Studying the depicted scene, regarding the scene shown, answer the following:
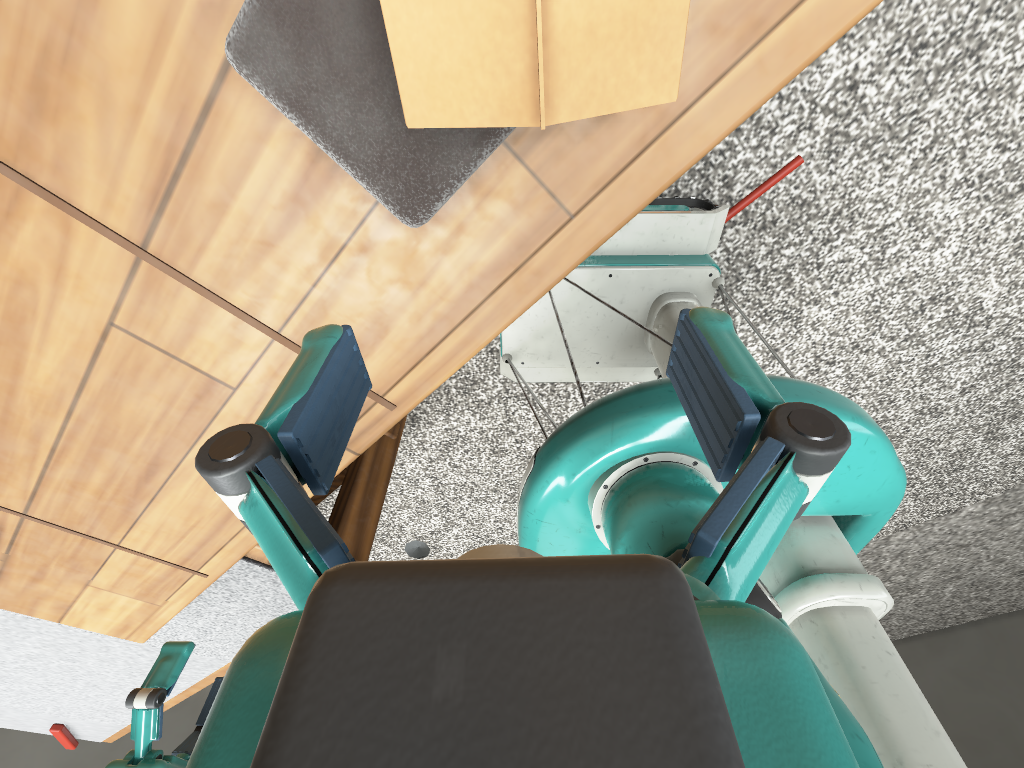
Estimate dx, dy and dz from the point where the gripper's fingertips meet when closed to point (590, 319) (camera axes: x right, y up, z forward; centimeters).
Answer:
(19.7, 15.2, 96.3)

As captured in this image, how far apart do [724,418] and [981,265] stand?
1.740 m

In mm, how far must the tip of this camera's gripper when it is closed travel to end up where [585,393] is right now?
1438

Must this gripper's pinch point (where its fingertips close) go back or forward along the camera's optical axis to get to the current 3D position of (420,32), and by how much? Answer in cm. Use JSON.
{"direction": "forward", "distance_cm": 8.9}

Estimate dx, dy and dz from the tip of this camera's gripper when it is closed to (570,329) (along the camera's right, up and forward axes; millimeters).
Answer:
(149, 129, 983)

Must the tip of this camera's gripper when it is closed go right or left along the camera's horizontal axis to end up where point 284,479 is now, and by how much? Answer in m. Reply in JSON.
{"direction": "left", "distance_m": 0.047}

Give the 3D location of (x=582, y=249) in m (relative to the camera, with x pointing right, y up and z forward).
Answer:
(0.065, 0.123, 0.399)

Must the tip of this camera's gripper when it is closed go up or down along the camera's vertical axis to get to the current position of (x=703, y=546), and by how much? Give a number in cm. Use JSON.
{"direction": "down", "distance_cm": 3.9}

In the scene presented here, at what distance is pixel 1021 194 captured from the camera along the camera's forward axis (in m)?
1.109

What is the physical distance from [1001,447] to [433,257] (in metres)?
2.431

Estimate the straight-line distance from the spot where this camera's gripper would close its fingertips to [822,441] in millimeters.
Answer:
81

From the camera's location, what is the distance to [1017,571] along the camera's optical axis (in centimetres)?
236.3

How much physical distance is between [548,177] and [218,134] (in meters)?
0.261

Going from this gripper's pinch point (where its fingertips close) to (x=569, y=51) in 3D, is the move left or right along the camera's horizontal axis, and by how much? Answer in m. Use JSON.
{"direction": "right", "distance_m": 0.027}

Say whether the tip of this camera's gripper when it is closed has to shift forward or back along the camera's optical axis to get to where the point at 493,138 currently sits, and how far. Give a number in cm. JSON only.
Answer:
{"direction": "forward", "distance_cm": 18.0}

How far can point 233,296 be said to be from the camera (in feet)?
1.416

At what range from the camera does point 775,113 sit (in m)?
0.997

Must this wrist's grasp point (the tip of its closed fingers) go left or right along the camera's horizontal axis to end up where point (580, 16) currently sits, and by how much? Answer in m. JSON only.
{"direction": "right", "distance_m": 0.032}

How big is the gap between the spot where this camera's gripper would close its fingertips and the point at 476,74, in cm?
17.6

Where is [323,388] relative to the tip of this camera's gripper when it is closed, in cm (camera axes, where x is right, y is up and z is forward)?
(-4.9, -1.2, -2.5)
